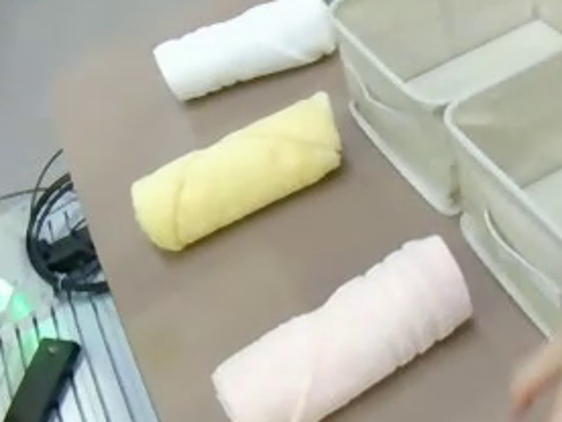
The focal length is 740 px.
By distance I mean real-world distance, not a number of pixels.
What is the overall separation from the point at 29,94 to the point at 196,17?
2065 millimetres

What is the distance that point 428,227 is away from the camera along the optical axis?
69.8 centimetres

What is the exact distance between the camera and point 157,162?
89.0cm

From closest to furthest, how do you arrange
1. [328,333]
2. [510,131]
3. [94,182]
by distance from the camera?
[328,333]
[510,131]
[94,182]

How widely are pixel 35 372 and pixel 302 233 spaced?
416 millimetres

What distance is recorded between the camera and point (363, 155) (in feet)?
2.60

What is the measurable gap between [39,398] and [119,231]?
24.4 centimetres

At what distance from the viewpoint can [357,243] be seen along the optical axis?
711 mm

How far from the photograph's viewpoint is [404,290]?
0.57m

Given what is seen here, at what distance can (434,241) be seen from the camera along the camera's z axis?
23.27 inches

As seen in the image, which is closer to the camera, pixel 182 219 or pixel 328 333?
pixel 328 333

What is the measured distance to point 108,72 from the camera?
1073 millimetres

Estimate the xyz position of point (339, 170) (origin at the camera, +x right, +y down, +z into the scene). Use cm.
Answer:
(6.1, -4.4, 78.6)

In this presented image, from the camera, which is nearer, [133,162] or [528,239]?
[528,239]

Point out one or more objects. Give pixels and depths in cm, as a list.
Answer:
- pink roll [343, 341]: 56.0 cm

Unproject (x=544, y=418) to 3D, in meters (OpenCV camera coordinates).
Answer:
(0.205, 0.160, 0.534)

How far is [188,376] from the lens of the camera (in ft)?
2.19

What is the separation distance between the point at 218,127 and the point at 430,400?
1.491 ft
